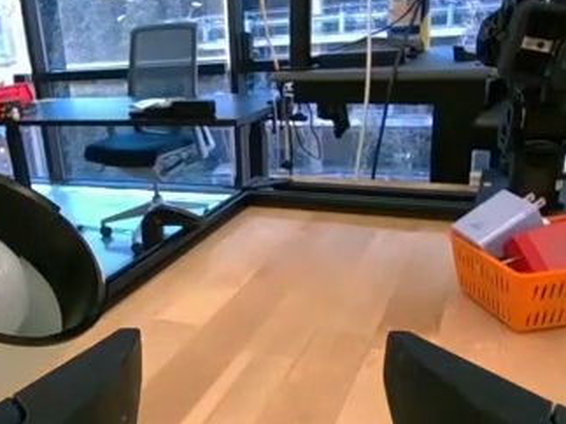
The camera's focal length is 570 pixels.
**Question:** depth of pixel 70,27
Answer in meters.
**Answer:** 3.809 m

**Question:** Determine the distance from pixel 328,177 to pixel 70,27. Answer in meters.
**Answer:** 3.493 m

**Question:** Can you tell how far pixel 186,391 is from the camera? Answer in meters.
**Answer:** 0.402 m

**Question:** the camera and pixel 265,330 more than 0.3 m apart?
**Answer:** Yes

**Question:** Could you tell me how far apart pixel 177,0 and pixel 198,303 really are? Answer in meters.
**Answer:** 3.419 m

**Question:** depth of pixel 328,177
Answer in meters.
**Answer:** 0.908 m

